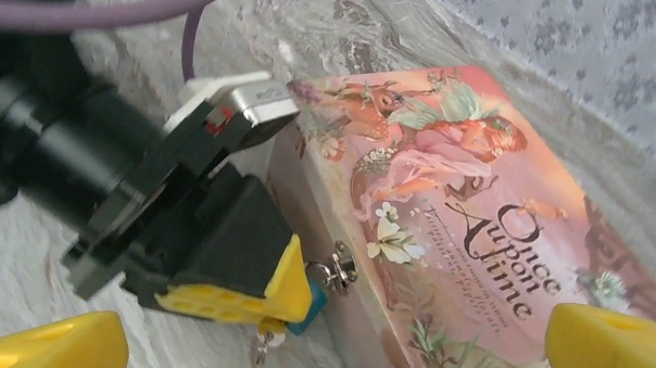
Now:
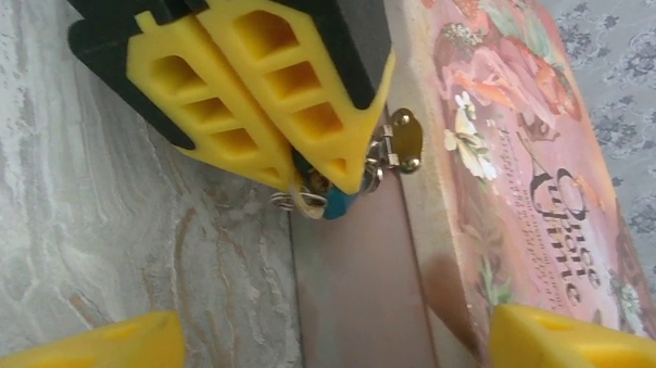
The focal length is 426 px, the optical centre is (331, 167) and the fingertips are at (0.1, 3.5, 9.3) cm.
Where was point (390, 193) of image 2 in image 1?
[353, 294]
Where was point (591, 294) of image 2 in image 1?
[548, 302]
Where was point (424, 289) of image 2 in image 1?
[386, 353]
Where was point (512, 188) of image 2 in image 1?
[443, 253]
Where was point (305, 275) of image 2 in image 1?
[344, 354]
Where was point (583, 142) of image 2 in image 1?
[531, 166]
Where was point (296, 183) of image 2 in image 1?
[277, 322]
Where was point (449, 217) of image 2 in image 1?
[381, 304]
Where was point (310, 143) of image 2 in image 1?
[259, 310]
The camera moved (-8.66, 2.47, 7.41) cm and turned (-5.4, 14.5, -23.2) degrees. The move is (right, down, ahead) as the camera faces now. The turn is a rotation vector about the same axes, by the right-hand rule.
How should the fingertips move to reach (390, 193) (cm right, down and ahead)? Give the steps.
Same point in image 1: (353, 294)
Lens distortion: small
With the camera's turn undone = (353, 294) rotated by (5.4, -14.5, 23.2) degrees = (203, 232)
Parallax in x = 203 − 390 = -187 px
Pixels from centre = 203 − 331 = -128 px
Depth = (focal length × move right − pixels from centre × move ahead) / parallax = (426 × (-8.66) − (-128) × 7.41) / (-187) = (-3689.16 − (-948.48)) / (-187) = -2740.68 / (-187) = 14.7 cm
Right of the camera = (x − centre x) × depth / focal length = (390 − 331) × 14.7 / 426 = 2.0 cm
Down from the camera = (y − centre y) × depth / focal length = (193 − 167) × 14.7 / 426 = 0.9 cm
Offset = (right, down, depth) − fingertips = (2.0, 0.9, 14.7) − (0.1, 3.5, 9.3) = (1.9, -2.6, 5.4) cm
Is that point where the fingertips would close? no
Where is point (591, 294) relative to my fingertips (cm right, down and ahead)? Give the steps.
Same point in image 1: (548, 302)
Lens distortion: small
With the camera's turn undone = (548, 302) rotated by (5.4, -14.5, 23.2) degrees = (370, 298)
Parallax in x = 370 − 591 = -221 px
Pixels from centre = 370 − 331 = 39 px
Depth = (focal length × move right − pixels from centre × move ahead) / parallax = (426 × (-8.66) − 39 × 7.41) / (-221) = (-3689.16 − 288.99) / (-221) = -3978.15 / (-221) = 18.0 cm
Right of the camera ≈ 11.1 cm
Down from the camera ≈ 5.5 cm
Offset = (right, down, depth) − fingertips = (11.1, 5.5, 18.0) − (0.1, 3.5, 9.3) = (11.0, 2.0, 8.7) cm
Is that point where the fingertips would close? no
